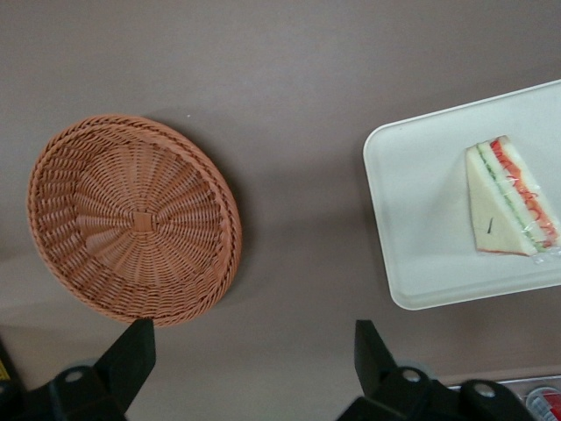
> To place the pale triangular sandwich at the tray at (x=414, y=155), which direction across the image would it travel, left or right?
Left
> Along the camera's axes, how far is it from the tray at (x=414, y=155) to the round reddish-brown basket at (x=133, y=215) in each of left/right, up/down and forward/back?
Left: 37.9 cm, then down: 7.6 cm, then forward: 4.9 cm
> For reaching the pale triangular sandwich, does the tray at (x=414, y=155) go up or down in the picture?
Down
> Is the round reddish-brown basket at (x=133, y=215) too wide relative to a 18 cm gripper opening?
Yes
